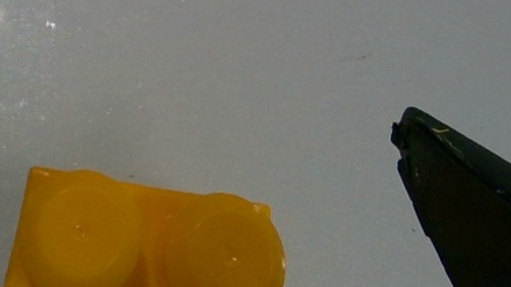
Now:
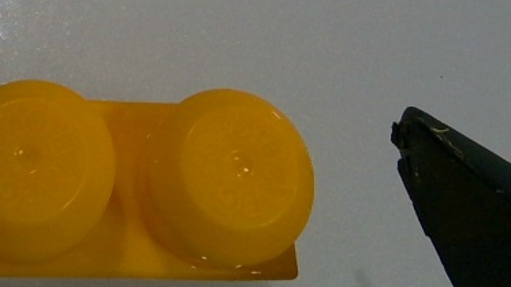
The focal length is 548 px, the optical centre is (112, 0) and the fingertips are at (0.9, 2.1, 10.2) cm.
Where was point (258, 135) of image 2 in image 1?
[246, 233]
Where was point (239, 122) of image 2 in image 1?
[233, 221]
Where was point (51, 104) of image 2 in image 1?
[100, 192]
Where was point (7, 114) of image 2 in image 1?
[69, 196]
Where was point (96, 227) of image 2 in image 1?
[125, 283]
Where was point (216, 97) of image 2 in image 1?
[218, 199]
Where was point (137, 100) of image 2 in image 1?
[159, 186]
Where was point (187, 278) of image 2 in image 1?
out of view
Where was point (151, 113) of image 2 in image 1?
[170, 199]
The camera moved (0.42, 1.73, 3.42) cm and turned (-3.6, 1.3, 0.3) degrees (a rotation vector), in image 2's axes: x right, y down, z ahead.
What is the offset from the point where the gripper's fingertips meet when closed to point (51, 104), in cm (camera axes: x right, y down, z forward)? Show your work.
Same point in image 1: (100, 192)
Lens distortion: small
Corrected for the turn = (100, 192) rotated by (3.6, -1.3, -0.3) degrees = (89, 154)
Parallax in y = 154 - 104 = 50 px
Pixels from centre = 154 - 0 = 154 px
Depth = (focal length × move down - pixels from centre × move ahead) / parallax = (548 × 1.73 - 154 × 3.42) / 50 = (948.04 - 526.68) / 50 = 421.36 / 50 = 8.4 cm
Right of the camera = (x - centre x) × depth / focal length = (51 - 112) × 8.4 / 548 = -0.9 cm
Down from the camera = (y - centre y) × depth / focal length = (104 - 0) × 8.4 / 548 = 1.6 cm
From the fingertips = (right, down, depth) - fingertips = (-0.9, 1.6, 8.4) - (0.9, 2.1, 10.2) = (-1.8, -0.5, -1.8) cm
Between the fingers? maybe
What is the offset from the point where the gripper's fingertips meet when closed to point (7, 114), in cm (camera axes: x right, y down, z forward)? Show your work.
Same point in image 1: (69, 196)
Lens distortion: small
Corrected for the turn = (69, 196) rotated by (3.6, -1.3, -0.3) degrees = (58, 159)
Parallax in x = 58 - 7 = 51 px
Pixels from centre = 58 - 112 = -54 px
Depth = (focal length × move right - pixels from centre × move ahead) / parallax = (548 × 0.42 - (-54) × 3.42) / 51 = (230.16 - (-184.68)) / 51 = 414.84 / 51 = 8.1 cm
Right of the camera = (x - centre x) × depth / focal length = (7 - 112) × 8.1 / 548 = -1.6 cm
Down from the camera = (y - centre y) × depth / focal length = (114 - 0) × 8.1 / 548 = 1.7 cm
From the fingertips = (right, down, depth) - fingertips = (-1.6, 1.7, 8.1) - (0.9, 2.1, 10.2) = (-2.5, -0.4, -2.1) cm
Between the fingers? maybe
